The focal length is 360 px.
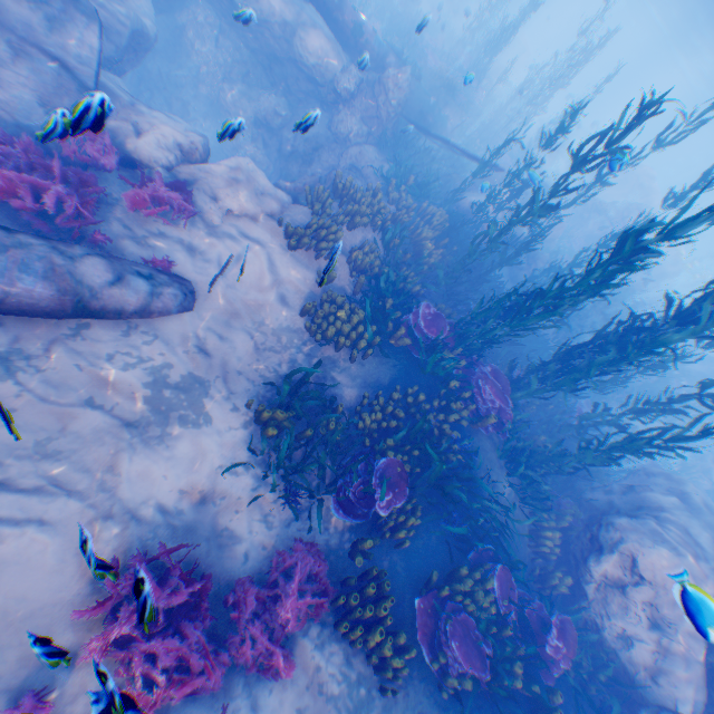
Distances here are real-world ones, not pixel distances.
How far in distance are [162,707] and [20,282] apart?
5.91 meters

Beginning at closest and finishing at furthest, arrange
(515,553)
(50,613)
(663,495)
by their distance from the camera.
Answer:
1. (50,613)
2. (515,553)
3. (663,495)

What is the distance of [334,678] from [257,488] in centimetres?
308

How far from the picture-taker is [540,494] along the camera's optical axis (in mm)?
8930

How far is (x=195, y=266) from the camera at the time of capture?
7305mm

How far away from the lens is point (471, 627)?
6.18m

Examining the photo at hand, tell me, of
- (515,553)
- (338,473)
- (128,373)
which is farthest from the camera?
(515,553)

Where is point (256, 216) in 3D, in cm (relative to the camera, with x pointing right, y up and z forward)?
(-241, 335, 853)

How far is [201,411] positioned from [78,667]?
348 centimetres

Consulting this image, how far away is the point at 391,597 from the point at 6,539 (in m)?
5.36

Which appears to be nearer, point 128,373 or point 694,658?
point 128,373

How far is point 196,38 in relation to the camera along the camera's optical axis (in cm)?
1448

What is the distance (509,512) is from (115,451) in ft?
27.4

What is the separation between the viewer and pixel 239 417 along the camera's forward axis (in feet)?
22.1

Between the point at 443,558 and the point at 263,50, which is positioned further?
the point at 263,50

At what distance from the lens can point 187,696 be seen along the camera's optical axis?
4547 mm

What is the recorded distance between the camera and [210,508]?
227 inches

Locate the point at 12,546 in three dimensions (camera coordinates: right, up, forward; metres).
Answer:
(-4.22, -2.32, 4.38)

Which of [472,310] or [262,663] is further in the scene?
[472,310]

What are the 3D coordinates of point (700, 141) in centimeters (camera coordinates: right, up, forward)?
(6859, 4316, 7138)

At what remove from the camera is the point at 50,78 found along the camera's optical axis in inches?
268

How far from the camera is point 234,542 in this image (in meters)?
5.75

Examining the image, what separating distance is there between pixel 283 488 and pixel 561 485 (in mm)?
8637
